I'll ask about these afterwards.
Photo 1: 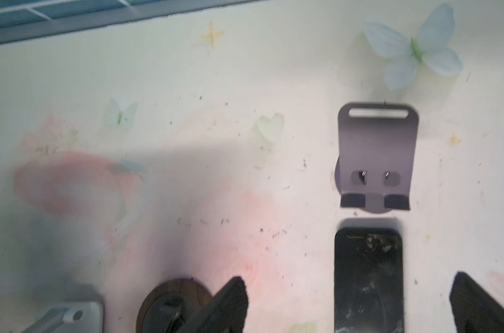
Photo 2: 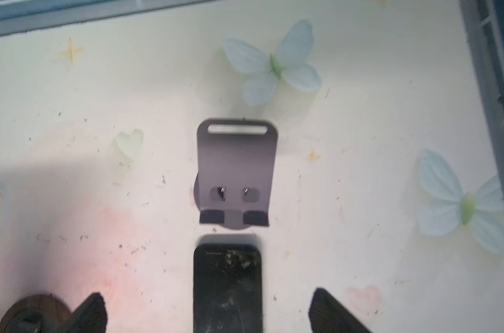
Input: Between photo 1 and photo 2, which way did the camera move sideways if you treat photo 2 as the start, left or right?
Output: left
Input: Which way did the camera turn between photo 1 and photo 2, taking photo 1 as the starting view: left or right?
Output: right
